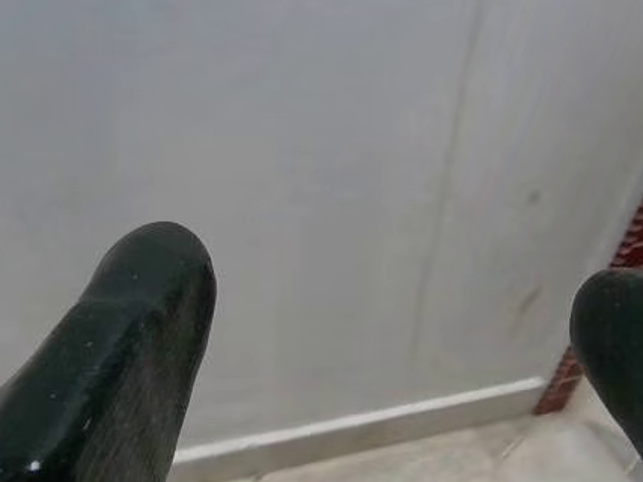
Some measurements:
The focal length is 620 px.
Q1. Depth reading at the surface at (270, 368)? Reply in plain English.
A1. Its depth is about 79.7 cm.

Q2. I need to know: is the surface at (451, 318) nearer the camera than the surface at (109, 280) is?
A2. No.

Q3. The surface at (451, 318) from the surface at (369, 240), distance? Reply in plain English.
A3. Looks like 21.5 cm.

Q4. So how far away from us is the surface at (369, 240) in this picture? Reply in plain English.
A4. 71.3 cm, roughly.

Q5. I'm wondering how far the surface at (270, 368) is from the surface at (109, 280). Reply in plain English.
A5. Straight line: 73.2 cm.

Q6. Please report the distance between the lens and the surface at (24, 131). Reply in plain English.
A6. Around 52.1 cm.

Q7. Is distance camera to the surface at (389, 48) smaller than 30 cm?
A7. No.

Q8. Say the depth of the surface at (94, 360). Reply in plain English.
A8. Estimated at 6.5 cm.

